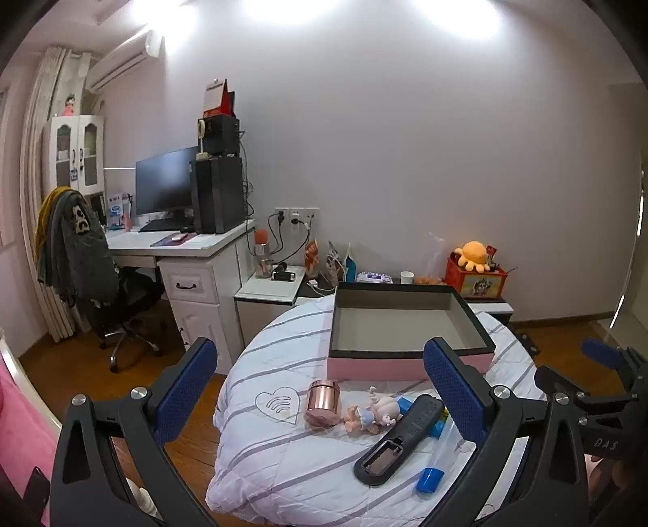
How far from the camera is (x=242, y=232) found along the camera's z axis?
1.250 metres

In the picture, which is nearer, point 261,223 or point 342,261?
point 342,261

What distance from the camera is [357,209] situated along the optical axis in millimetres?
1329

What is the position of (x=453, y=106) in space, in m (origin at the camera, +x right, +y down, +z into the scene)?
(0.759, -0.897, 1.033)

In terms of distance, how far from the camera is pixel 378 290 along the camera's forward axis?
55.4 cm

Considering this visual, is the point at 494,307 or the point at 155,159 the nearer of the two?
the point at 494,307

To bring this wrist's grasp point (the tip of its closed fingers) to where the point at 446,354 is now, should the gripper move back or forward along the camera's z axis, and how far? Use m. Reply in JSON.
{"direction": "back", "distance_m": 0.042}

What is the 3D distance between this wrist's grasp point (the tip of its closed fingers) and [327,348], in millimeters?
325

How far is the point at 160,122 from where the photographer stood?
125.7 centimetres

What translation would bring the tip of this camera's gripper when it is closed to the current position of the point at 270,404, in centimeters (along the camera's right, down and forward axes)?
(-6.8, 16.1, 18.2)

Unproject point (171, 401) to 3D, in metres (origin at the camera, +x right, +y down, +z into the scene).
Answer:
(-0.050, 0.046, 0.065)

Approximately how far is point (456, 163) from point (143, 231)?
1916 mm

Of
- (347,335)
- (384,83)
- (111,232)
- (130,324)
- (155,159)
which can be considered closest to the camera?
(347,335)

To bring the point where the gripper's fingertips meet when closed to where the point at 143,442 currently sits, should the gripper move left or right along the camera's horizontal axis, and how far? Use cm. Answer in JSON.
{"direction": "left", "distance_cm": 4.6}

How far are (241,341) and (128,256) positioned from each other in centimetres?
75.5

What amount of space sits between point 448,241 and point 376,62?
1108 mm

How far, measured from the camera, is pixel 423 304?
0.544 metres

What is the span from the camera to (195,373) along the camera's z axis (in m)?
0.084

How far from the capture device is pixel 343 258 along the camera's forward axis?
1338 mm

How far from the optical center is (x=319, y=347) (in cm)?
43.7

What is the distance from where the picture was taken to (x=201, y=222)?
1.104 metres

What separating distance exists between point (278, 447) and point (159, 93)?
2028mm

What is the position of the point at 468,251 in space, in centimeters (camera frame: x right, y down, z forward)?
(79.8, -8.2, 115.5)

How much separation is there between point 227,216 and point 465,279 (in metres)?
1.255

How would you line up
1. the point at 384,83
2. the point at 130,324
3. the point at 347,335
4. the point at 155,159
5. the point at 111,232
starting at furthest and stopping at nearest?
the point at 111,232 → the point at 130,324 → the point at 155,159 → the point at 384,83 → the point at 347,335

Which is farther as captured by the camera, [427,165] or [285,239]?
[285,239]

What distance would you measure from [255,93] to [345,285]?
4.156ft
